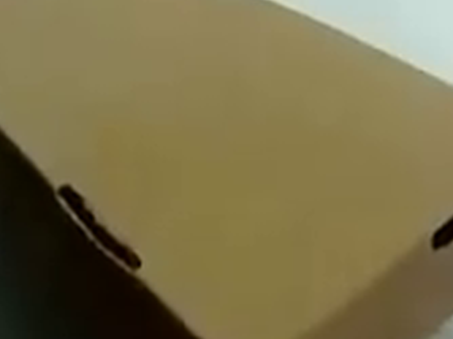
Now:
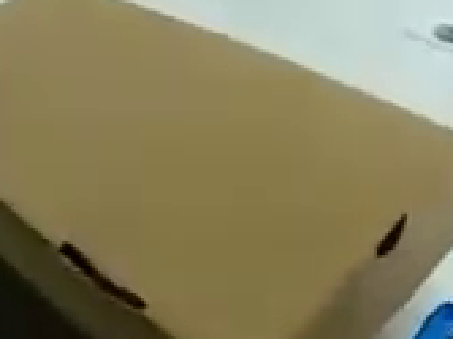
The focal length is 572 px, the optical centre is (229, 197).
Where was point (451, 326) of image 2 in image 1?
out of view
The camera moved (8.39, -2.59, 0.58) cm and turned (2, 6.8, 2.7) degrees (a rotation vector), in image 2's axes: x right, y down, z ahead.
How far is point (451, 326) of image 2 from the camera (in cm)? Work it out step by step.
In image 1: out of view, so can't triangulate
Estimated depth ≈ 22.6 cm
